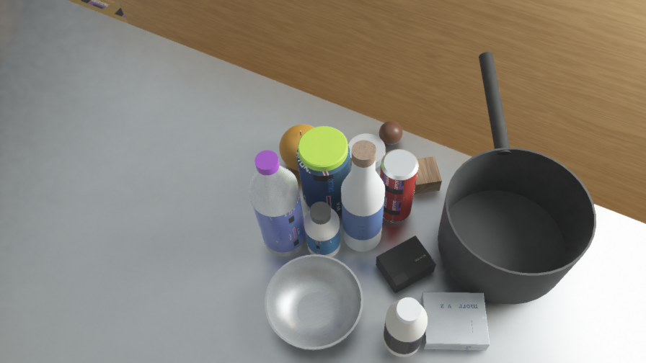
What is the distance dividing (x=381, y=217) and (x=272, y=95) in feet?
1.205

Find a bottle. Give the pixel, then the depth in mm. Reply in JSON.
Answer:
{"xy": [363, 199], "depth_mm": 742}

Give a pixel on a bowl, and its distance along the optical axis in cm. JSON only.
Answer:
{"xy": [313, 302], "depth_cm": 82.4}

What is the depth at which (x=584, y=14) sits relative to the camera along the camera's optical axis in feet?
3.421

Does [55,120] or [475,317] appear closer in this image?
[475,317]

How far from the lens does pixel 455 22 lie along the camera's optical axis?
3.961 ft

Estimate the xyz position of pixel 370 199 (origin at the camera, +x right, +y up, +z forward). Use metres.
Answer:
(0.063, -0.024, 0.743)

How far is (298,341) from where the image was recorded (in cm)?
78.0

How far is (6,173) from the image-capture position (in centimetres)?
98.0

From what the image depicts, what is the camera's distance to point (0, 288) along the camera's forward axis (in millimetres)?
865

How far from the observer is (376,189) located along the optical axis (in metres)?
0.740

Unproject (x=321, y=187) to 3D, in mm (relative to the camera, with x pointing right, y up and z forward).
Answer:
(-3, -9, 833)

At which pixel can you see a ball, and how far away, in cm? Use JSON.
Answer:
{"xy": [391, 132], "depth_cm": 94.0}

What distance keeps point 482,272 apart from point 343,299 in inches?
7.98

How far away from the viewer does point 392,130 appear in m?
0.940

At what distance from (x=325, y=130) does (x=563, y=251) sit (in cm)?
40.3

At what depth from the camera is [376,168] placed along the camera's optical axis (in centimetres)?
94.8

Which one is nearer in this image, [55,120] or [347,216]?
[347,216]

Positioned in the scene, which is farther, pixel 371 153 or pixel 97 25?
pixel 97 25

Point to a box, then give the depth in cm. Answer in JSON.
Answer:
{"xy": [455, 321], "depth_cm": 77.3}

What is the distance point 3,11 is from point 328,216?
0.919 meters
